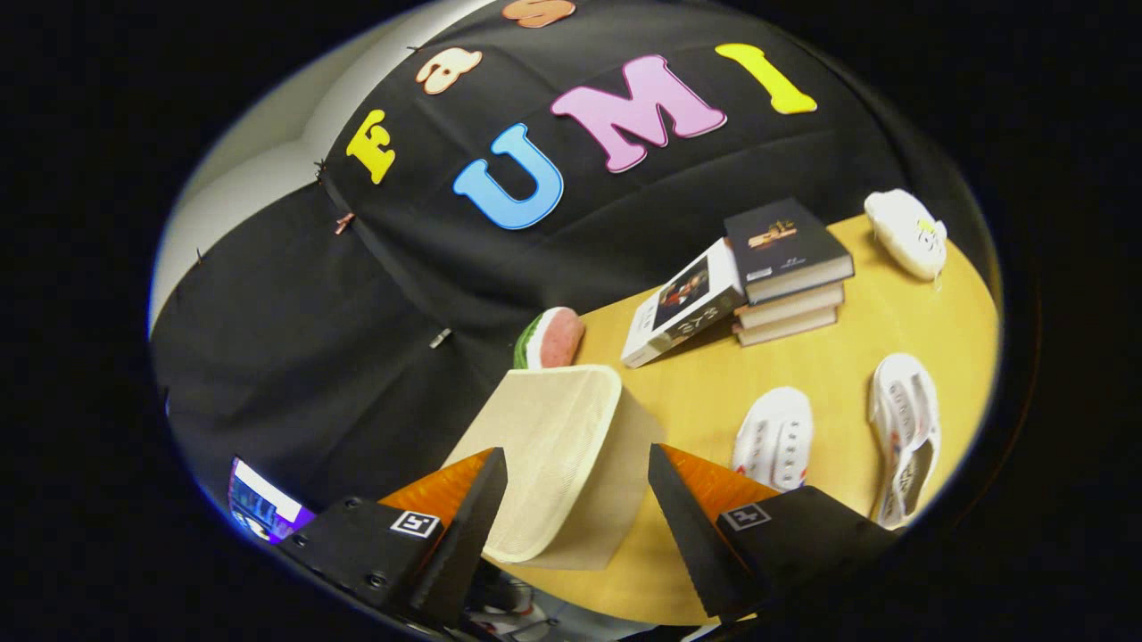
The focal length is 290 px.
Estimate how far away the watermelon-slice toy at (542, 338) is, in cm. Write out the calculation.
True size ≈ 15.4 cm
Opposite edges: (518, 338), (582, 338)
Apparent size = 582 - 518 = 64 px
Depth = focal length · true size / apparent size = 290 · 15.4 / 64 = 69.8 cm
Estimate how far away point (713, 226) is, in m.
0.66
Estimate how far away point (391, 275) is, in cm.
102.2
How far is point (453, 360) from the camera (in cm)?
111.7
